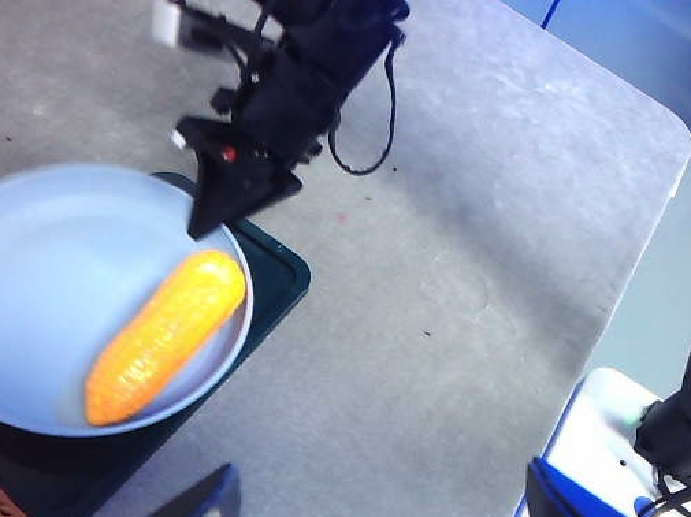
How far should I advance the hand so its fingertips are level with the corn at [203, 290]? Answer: 29.9 centimetres from the fingertips.
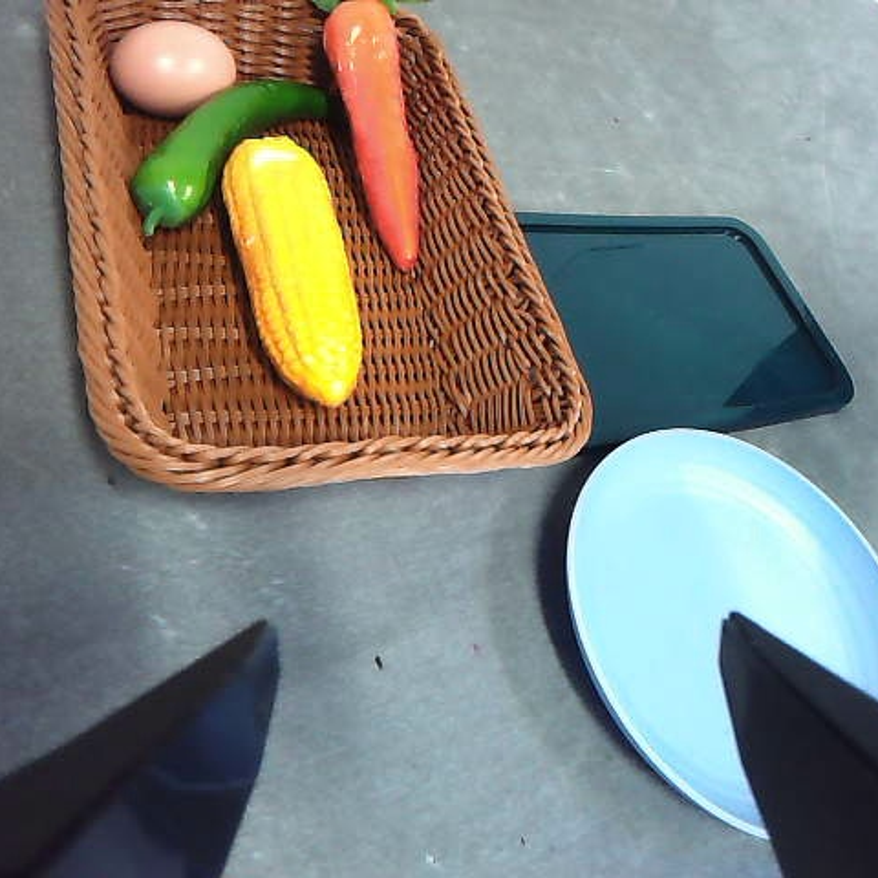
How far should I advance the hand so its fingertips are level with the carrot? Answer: 36.2 centimetres from the fingertips.
